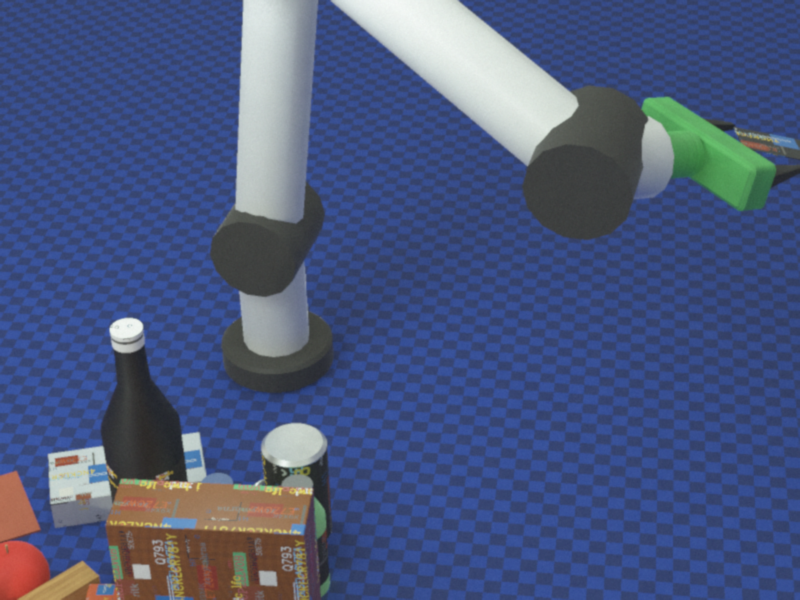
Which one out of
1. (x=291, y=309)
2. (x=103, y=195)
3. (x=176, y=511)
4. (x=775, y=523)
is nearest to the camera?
(x=176, y=511)

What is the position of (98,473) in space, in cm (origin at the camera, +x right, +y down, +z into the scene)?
(-31.9, 18.3, 181.8)

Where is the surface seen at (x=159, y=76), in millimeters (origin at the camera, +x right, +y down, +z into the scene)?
(-363, -338, 2598)

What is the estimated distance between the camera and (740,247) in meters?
2.194

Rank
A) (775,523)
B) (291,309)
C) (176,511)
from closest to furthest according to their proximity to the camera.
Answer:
(176,511)
(775,523)
(291,309)

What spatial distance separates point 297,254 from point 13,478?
0.392 m

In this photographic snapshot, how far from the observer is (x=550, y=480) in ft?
6.055

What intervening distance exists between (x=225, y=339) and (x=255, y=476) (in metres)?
0.208

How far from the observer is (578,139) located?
4.902ft

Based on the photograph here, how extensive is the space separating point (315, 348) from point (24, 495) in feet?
1.214

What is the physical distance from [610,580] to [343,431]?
362mm

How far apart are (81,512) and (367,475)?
306mm

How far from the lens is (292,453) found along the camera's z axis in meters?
1.705

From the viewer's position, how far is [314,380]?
1983 mm

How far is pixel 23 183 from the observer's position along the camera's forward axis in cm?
235.9

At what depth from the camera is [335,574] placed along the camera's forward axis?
1.739 metres

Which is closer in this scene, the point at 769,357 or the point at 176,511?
the point at 176,511

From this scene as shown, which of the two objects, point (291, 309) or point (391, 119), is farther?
point (391, 119)

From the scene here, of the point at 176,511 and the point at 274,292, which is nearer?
the point at 176,511

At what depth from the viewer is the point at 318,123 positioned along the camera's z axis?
247.3cm

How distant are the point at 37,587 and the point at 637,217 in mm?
962

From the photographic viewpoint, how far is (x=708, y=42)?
2.646 meters

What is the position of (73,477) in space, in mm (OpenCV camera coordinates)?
(-344, 187, 1814)
